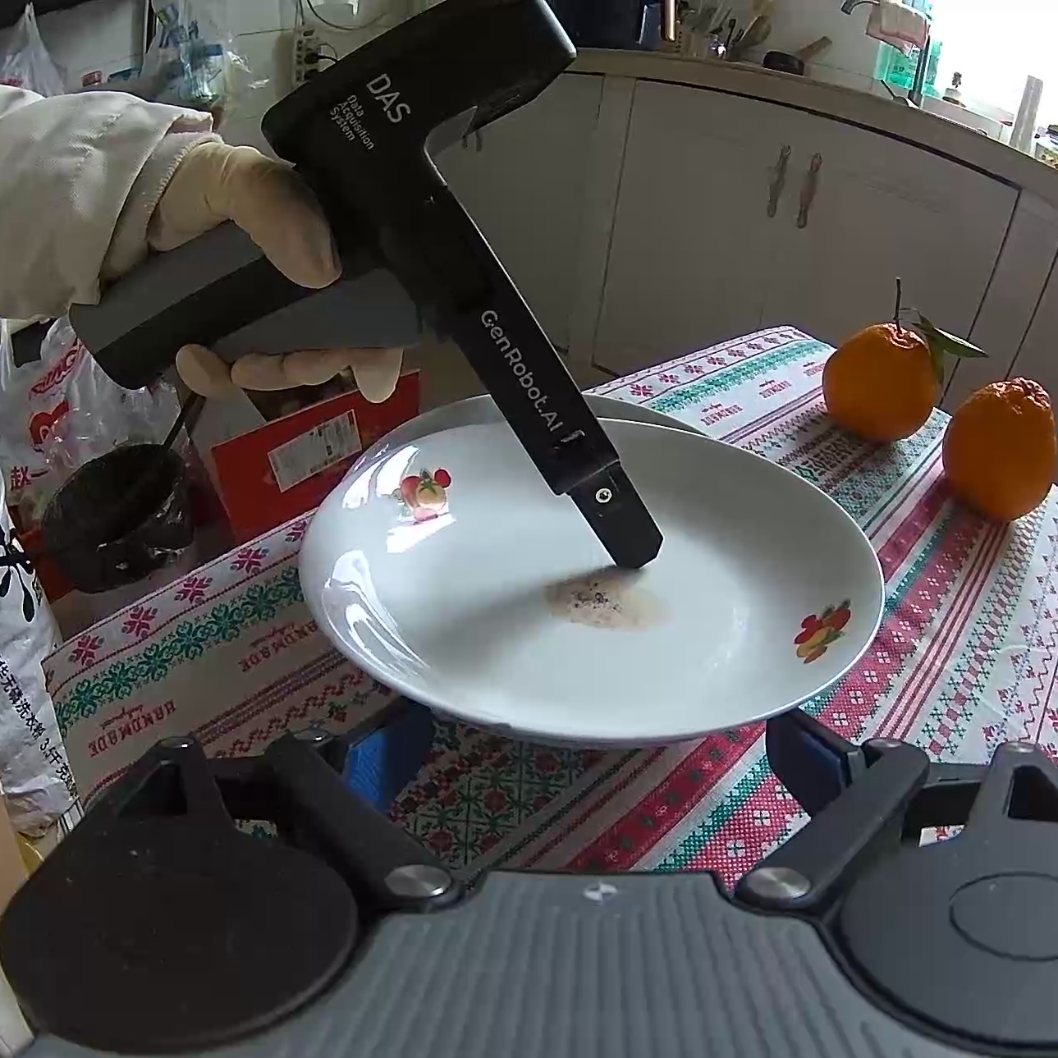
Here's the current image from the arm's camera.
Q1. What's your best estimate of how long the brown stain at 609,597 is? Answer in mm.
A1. 33

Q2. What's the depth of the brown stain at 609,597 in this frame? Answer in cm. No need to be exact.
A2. 18

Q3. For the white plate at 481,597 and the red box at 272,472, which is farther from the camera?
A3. red box

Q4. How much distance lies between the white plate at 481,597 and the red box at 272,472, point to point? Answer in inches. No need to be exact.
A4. 26

